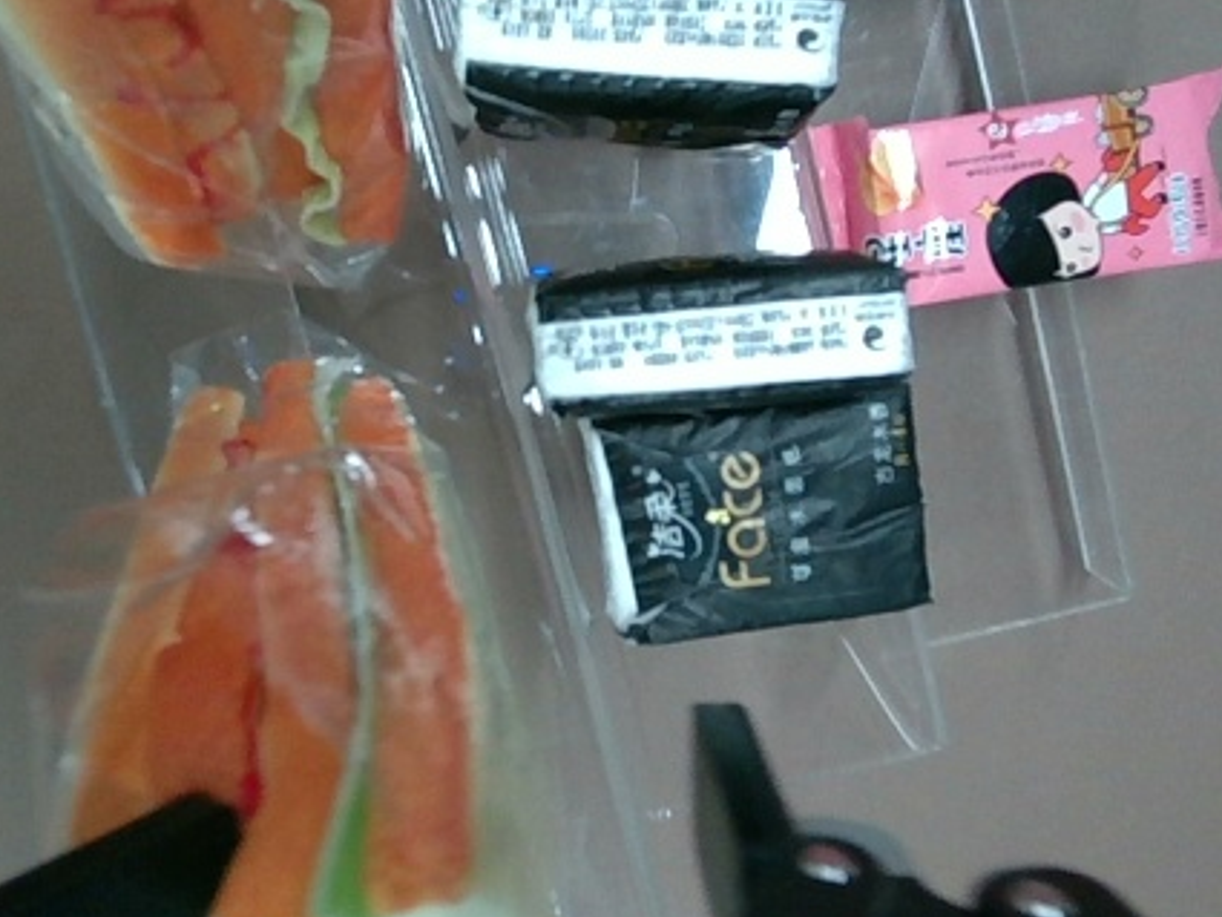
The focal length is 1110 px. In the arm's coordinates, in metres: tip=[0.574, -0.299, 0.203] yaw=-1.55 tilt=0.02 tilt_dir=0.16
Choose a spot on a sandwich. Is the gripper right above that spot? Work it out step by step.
Sandwich: pixel (303, 651)
Where the gripper would land: (475, 741)
Offset right in the picture ≈ -0.020 m
Offset up in the picture ≈ 0.019 m
Picture right, in the arm's axes = (cos(yaw), sin(yaw)) = (cos(-1.55), sin(-1.55)) = (0.021, -1.000)
Picture up, in the arm's axes = (-sin(yaw), cos(yaw)) = (1.000, 0.021)
Move = offset right × picture right + offset up × picture up = -0.020 × (0.021, -1.000) + 0.019 × (1.000, 0.021) = (0.019, 0.020) m
Goal = tip + move = (0.574, -0.299) + (0.019, 0.020) = (0.593, -0.279) m
Distance to move = √(0.019² + 0.020²) = 0.028 m
Lined up (within 0.02 m)? 0.028 ≥ 0.02, so no
